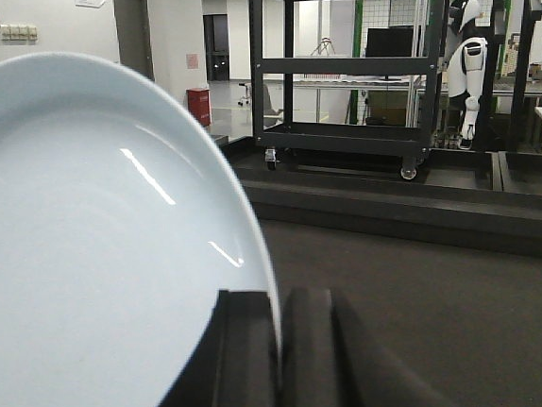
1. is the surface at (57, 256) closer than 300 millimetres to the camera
Yep.
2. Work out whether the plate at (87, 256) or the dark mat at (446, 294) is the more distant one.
The dark mat.
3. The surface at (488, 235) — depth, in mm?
936 millimetres.
